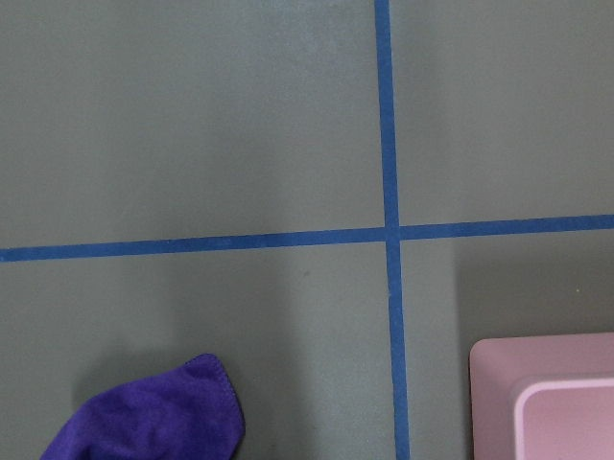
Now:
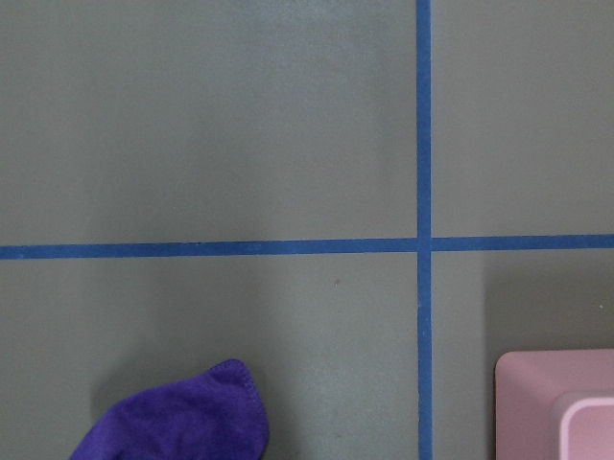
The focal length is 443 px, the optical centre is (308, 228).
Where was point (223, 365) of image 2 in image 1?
[197, 359]
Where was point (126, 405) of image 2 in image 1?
[100, 400]
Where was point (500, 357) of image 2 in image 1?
[473, 345]
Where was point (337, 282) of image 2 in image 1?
[306, 274]
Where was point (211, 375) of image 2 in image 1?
[185, 369]
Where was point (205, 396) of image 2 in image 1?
[179, 390]
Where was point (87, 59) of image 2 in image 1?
[56, 65]
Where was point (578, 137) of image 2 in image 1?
[546, 119]
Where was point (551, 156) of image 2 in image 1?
[518, 140]
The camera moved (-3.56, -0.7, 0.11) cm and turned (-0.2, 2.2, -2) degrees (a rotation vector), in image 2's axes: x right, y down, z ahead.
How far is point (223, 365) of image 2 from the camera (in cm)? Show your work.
In image 1: (197, 359)
Lens distortion: small
Without the rotation = (197, 359) rotated by (0.2, -2.2, 2) degrees = (174, 354)
Shift in x = 174 - 223 = -49 px
Pixels from centre = 174 - 308 = -134 px
Depth = (focal length * move right - pixels from centre * move ahead) / shift = (443 * (-3.56) - (-134) * 0.11) / (-49) = (-1577.08 - (-14.74)) / (-49) = -1562.34 / (-49) = 31.9 cm
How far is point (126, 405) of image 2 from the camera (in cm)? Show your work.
In image 1: (100, 400)
Lens distortion: small
Without the rotation = (100, 400) rotated by (0.2, -2.2, 2) degrees = (73, 394)
Shift in x = 73 - 126 = -53 px
Pixels from centre = 73 - 308 = -235 px
Depth = (focal length * move right - pixels from centre * move ahead) / shift = (443 * (-3.56) - (-235) * 0.11) / (-53) = (-1577.08 - (-25.85)) / (-53) = -1551.23 / (-53) = 29.3 cm
